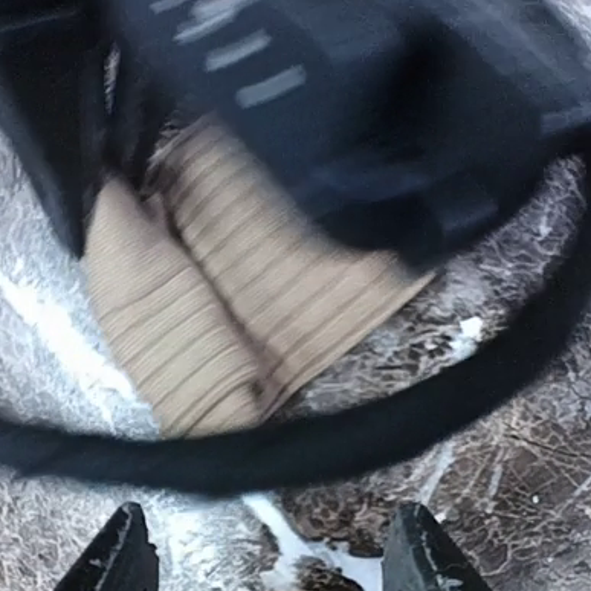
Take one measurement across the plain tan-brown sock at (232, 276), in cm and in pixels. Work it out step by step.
Physical size ~ 6.7 cm
Endpoints: (161, 189), (315, 376)
Size in the image = sqrt((315 - 161)**2 + (376 - 189)**2) = 242 px
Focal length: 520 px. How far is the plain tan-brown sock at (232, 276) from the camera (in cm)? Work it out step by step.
Distance = focal length * physical size / size in the image = 520 * 6.7 / 242 = 14.4 cm
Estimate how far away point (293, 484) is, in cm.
14.0
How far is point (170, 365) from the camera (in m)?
0.129
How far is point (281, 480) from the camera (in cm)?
14.0
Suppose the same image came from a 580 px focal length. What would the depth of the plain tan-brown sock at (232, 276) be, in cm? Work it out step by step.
Distance = focal length * physical size / size in the image = 580 * 6.7 / 242 = 16.1 cm
